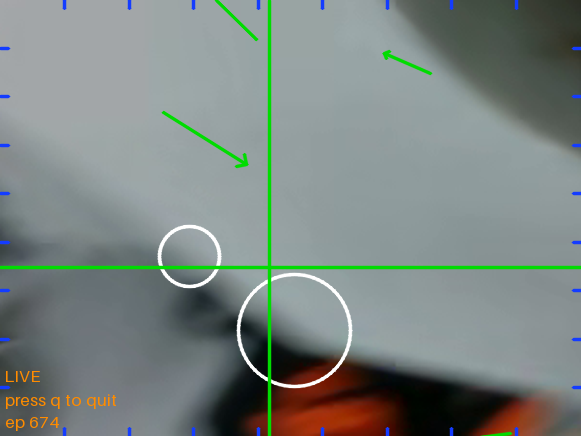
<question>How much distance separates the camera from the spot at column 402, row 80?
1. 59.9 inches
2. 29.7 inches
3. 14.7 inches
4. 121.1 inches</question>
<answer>3</answer>
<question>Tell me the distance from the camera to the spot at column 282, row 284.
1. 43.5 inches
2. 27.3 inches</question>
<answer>2</answer>
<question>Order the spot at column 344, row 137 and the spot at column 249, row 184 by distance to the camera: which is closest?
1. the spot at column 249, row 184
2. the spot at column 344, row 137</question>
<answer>2</answer>
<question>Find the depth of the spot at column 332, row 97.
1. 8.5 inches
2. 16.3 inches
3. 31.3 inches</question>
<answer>2</answer>
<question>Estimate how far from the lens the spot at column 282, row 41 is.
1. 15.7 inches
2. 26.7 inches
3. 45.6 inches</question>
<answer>1</answer>
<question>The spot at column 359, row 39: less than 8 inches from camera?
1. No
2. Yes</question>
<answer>1</answer>
